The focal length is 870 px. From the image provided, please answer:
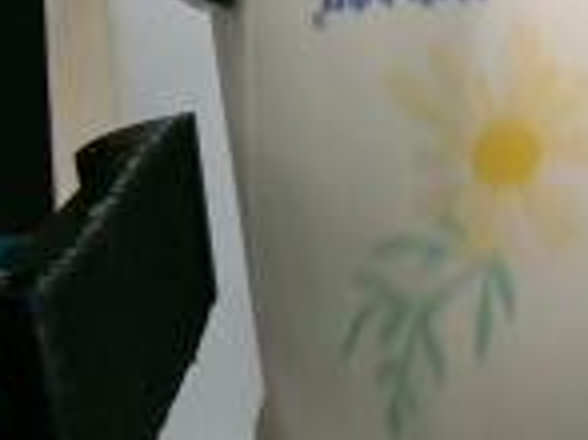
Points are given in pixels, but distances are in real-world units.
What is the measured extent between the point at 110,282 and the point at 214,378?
93 millimetres

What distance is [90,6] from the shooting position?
20.6 cm

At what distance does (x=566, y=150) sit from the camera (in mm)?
66

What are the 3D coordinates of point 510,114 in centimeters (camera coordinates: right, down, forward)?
(1.7, -0.8, 6.6)

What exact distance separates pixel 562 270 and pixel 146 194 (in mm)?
46

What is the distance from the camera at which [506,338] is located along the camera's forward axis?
0.236ft

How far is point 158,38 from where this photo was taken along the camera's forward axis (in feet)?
0.664

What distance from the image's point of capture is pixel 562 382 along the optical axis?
7.3 cm

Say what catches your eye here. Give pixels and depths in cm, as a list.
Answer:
- cup [518, 262]: 6.9 cm

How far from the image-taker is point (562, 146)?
0.066 meters

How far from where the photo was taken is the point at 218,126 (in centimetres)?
19.3

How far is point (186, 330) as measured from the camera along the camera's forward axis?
0.102 meters

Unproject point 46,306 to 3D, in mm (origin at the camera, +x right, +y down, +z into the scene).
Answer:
(-20, 7, 75)
